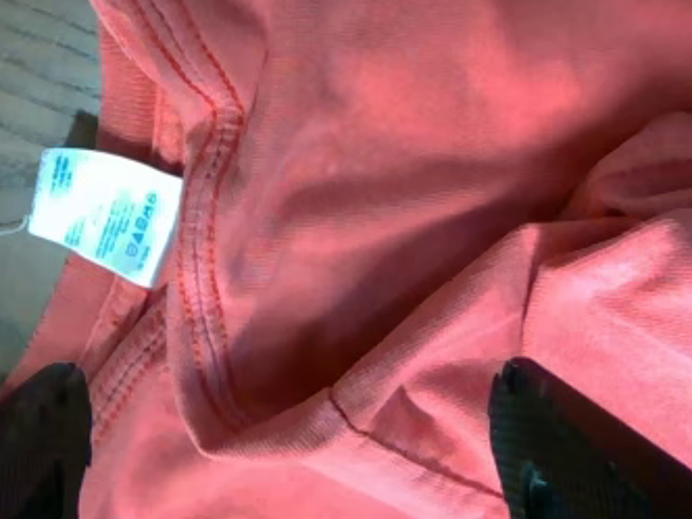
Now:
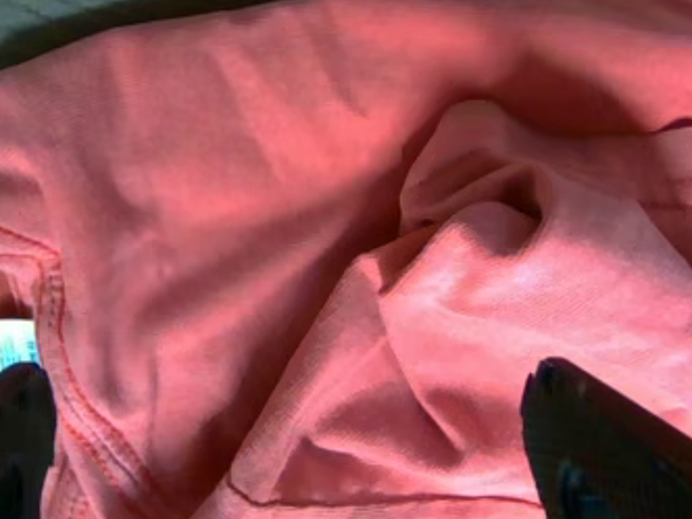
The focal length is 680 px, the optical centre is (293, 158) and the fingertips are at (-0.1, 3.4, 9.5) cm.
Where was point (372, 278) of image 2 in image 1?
[530, 249]
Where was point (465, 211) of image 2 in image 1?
[679, 213]
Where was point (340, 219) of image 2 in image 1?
[509, 182]
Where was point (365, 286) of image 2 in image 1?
[521, 255]
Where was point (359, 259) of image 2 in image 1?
[527, 226]
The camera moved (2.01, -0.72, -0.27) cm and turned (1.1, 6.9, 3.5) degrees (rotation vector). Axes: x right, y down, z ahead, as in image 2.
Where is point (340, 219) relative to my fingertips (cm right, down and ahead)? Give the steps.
Match in image 1: (509, 182)
Lens distortion: small
With the camera's turn undone = (509, 182) rotated by (-1.1, -6.9, -3.5) degrees = (423, 184)
Parallax in x = 423 − 340 = 83 px
Pixels from centre = 423 − 293 = 130 px
Depth = (focal length × move right − pixels from centre × move ahead) / parallax = (680 × 2.01 − 130 × (-0.27)) / 83 = (1366.8 − (-35.1)) / 83 = 1401.9 / 83 = 16.9 cm
Right of the camera = (x − centre x) × depth / focal length = (340 − 293) × 16.9 / 680 = 1.2 cm
Down from the camera = (y − centre y) × depth / focal length = (219 − 158) × 16.9 / 680 = 1.5 cm
Offset = (right, down, depth) − fingertips = (1.2, 1.5, 16.9) − (-0.1, 3.4, 9.5) = (1.3, -1.9, 7.4) cm
Between the fingers? no
